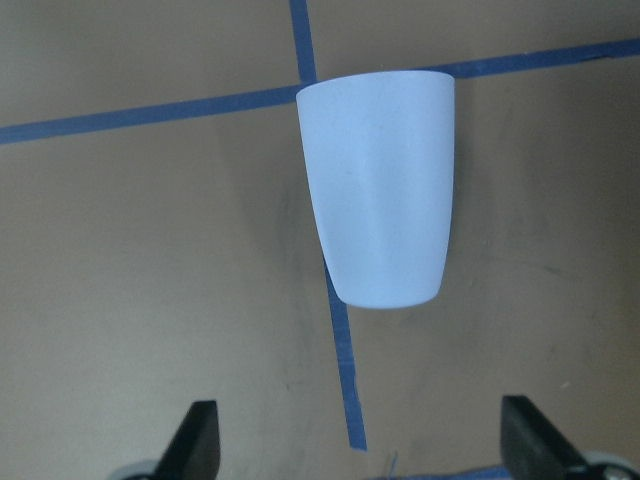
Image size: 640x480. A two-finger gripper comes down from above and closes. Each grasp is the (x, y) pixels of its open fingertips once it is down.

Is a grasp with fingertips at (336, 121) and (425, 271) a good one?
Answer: No

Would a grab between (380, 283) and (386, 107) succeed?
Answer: No

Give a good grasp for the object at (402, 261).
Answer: [[293, 205], [467, 188]]

